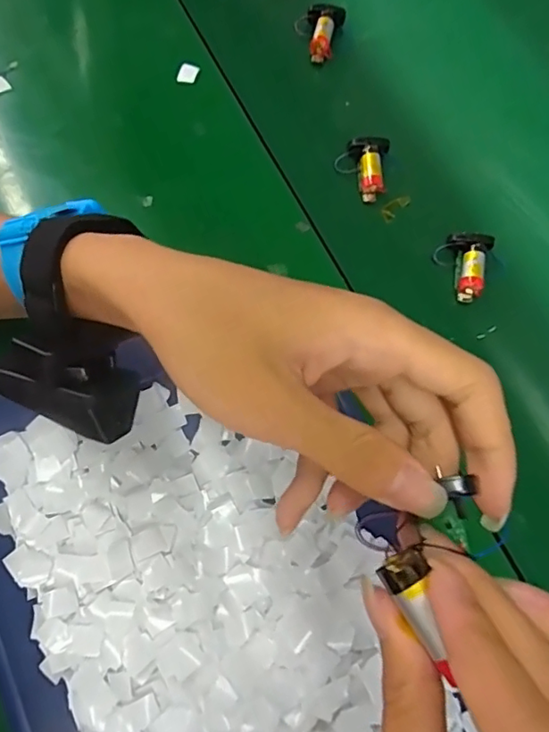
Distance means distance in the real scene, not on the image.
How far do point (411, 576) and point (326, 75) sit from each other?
0.448 metres

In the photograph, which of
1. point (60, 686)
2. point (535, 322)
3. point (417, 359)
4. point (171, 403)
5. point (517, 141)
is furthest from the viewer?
point (517, 141)

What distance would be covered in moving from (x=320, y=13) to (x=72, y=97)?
22.9cm

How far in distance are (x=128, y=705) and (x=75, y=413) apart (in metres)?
0.189

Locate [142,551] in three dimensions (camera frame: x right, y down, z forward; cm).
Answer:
(-8.1, 11.2, 33.2)

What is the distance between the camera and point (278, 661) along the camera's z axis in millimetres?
322

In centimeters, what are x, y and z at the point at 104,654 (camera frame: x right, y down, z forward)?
(-9.8, 16.5, 31.4)

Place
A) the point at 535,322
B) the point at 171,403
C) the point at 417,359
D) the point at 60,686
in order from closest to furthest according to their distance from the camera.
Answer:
the point at 417,359 → the point at 60,686 → the point at 171,403 → the point at 535,322

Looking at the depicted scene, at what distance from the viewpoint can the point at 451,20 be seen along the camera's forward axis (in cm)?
50.8

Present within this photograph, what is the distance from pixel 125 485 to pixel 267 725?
0.513 ft

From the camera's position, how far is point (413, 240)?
434 millimetres

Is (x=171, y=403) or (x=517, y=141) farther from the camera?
(x=517, y=141)

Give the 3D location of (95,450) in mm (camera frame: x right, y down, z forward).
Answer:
(-119, 55, 355)

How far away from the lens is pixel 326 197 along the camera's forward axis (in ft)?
1.470

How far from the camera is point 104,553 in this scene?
0.331 m

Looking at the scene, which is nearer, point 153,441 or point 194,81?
point 153,441

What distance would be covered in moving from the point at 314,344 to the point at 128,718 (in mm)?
262

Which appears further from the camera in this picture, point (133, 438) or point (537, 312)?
point (537, 312)

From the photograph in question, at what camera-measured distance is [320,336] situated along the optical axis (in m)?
0.179

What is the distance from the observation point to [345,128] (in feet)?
1.489

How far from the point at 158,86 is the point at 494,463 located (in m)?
0.416

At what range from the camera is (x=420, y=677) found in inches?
6.57

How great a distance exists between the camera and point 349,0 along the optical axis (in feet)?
1.649
